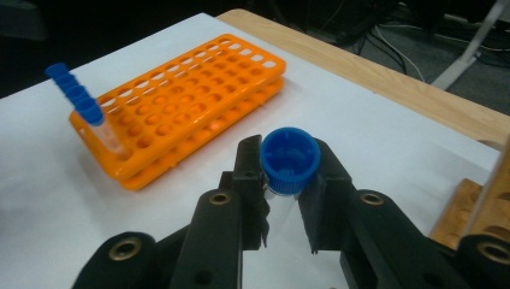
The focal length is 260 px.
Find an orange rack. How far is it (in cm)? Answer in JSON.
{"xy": [176, 105], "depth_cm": 29.4}
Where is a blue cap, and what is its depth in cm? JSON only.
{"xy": [289, 149], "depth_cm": 8.8}
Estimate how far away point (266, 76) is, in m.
0.32
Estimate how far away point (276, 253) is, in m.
0.23
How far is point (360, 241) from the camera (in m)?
0.06
